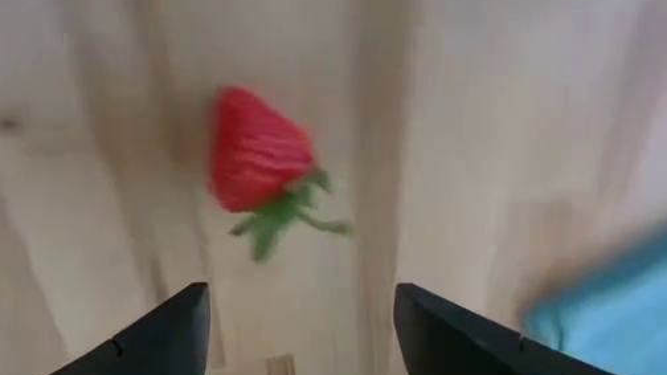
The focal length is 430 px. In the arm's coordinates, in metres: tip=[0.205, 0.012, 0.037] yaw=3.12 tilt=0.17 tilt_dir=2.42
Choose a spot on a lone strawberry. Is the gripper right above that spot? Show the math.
Lone strawberry: pixel (258, 159)
Where the gripper would land: (286, 220)
Gap right in the image ≈ -0.011 m
Gap up in the image ≈ 0.027 m
Image right, in the arm's axes = (cos(yaw), sin(yaw)) = (cos(3.12), sin(3.12)) = (-1.000, 0.022)
Image up, in the arm's axes = (-sin(yaw), cos(yaw)) = (-0.022, -1.000)
Move = gap right · image right + gap up · image up = -0.011 · (-1.000, 0.022) + 0.027 · (-0.022, -1.000) = (0.010, -0.027) m
Target = tip + move = (0.205, 0.012) + (0.010, -0.027) = (0.215, -0.015) m
Length of the move = √(0.010² + (-0.027)²) = 0.029 m
Lined up (within 0.02 m)? 0.029 ≥ 0.02, so no
